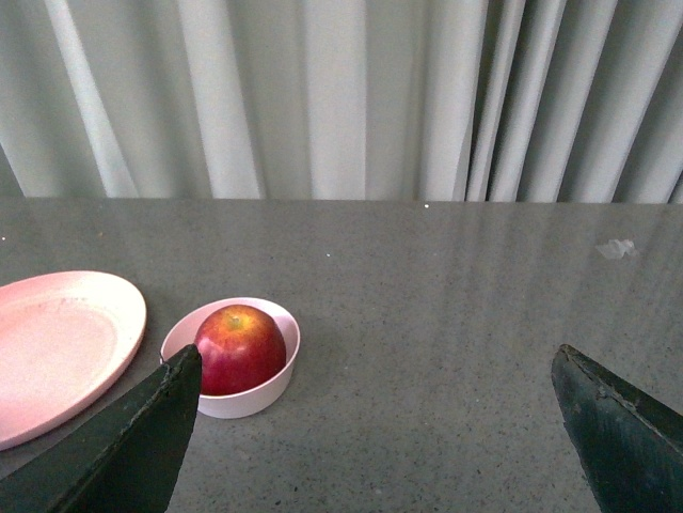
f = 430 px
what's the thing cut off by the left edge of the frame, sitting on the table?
a pink plate
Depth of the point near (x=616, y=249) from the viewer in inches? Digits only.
23.1
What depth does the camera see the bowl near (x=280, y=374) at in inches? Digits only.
13.7
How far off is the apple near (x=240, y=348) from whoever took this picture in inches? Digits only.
13.2
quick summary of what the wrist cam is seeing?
A dark speckled tabletop with a red fruit in a small pale pink bowl, a pink plate at the left edge, two dark gripper fingers in the foreground and a pale curtain behind.
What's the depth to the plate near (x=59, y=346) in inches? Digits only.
16.7
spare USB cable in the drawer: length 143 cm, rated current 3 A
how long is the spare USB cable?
The spare USB cable is 143 cm long.
